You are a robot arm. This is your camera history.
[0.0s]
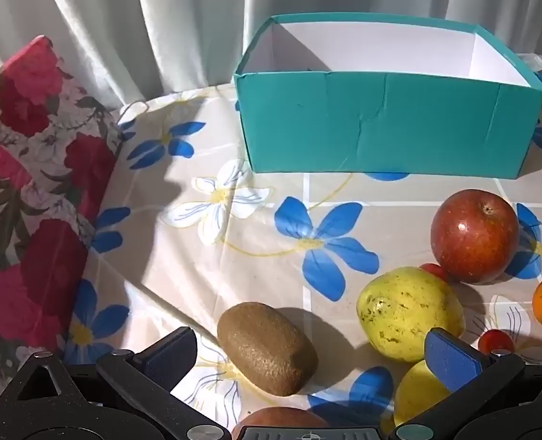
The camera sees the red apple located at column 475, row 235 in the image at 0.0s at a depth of twenty-one centimetres.
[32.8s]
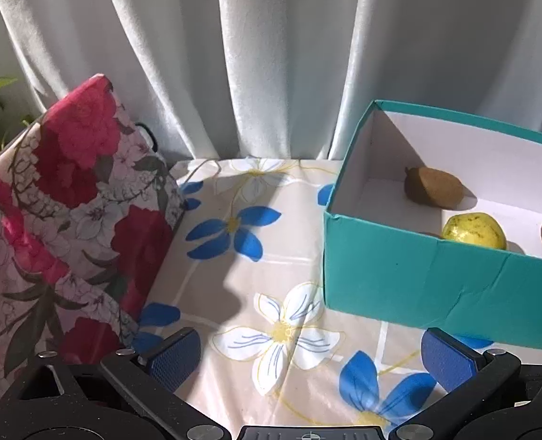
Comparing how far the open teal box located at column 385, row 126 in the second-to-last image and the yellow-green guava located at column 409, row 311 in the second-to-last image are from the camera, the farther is the open teal box.
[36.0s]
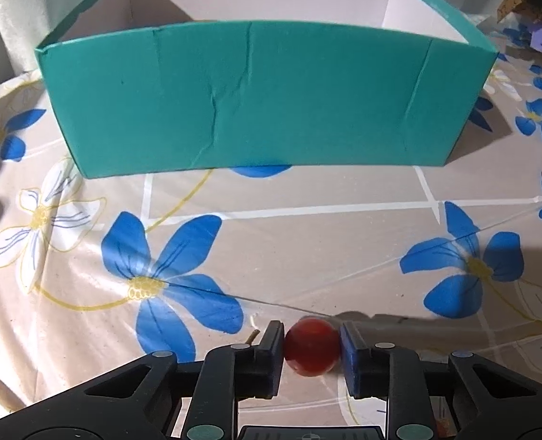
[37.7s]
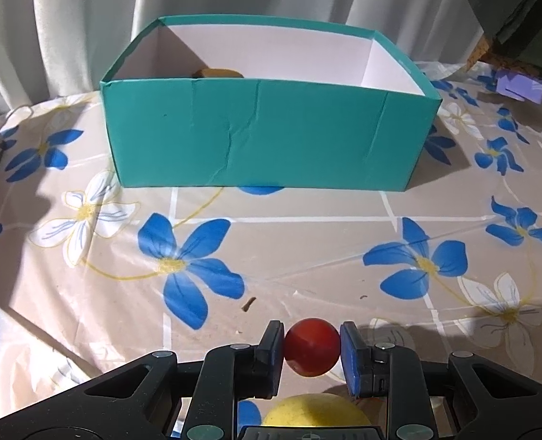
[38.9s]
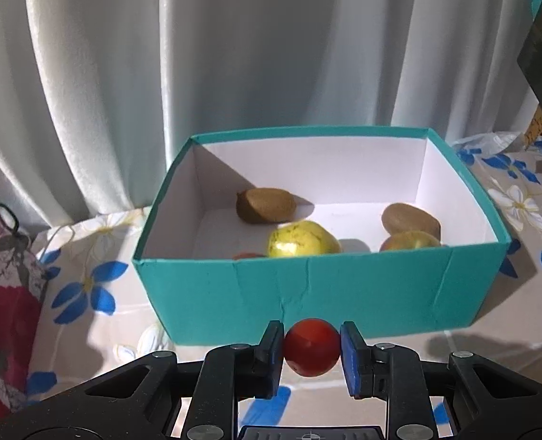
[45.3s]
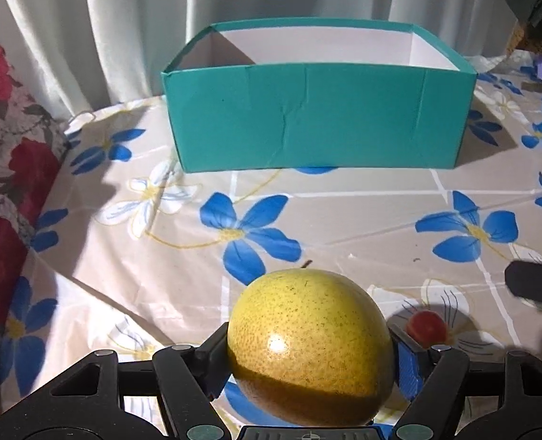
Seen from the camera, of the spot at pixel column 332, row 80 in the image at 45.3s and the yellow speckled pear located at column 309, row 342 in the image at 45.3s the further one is the spot at pixel column 332, row 80 in the image at 45.3s.
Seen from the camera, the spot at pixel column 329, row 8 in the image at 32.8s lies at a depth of thirty-four centimetres.
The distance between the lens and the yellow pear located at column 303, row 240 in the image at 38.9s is thirty-two centimetres.
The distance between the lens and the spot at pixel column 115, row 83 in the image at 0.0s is forty-eight centimetres.
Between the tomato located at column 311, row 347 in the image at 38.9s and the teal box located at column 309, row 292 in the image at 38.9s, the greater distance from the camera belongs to the teal box.
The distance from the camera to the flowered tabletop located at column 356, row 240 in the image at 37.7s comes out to thirty centimetres.
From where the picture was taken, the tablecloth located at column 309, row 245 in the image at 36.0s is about twenty-one centimetres away.
